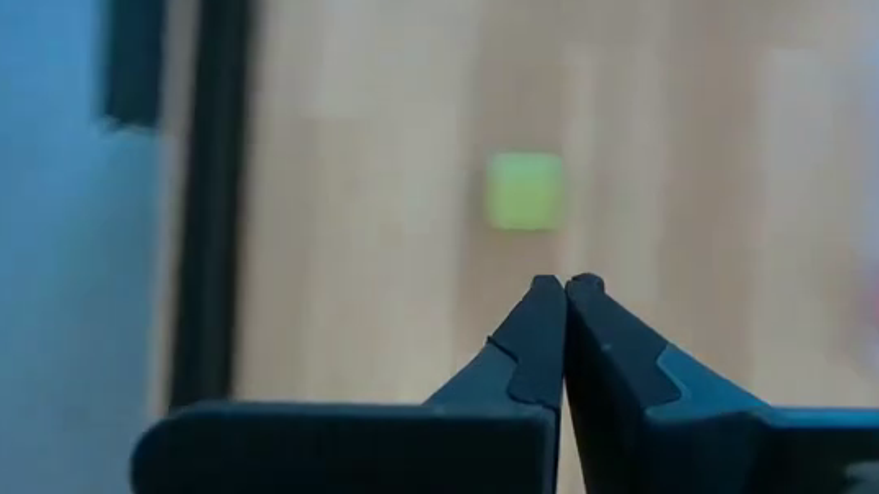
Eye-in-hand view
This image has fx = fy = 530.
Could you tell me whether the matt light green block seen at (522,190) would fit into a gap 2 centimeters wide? nope
